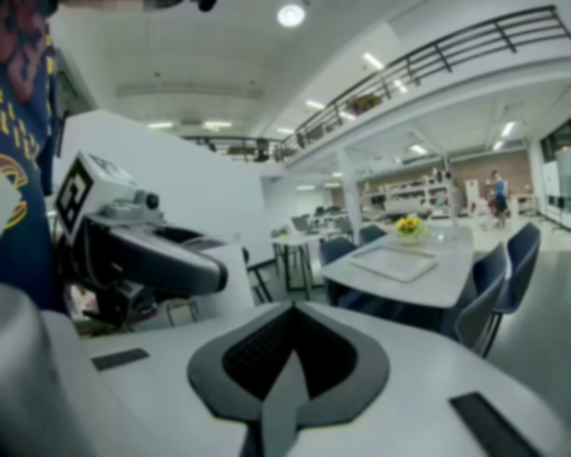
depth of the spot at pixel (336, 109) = 3.48 meters.
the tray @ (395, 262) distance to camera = 0.70 meters.
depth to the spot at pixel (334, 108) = 3.49 meters.
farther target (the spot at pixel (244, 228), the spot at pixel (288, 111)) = The spot at pixel (288, 111).
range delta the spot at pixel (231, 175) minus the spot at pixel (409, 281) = 2.43 meters.
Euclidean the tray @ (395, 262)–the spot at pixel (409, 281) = 0.22 meters.
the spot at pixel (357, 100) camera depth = 2.96 meters.
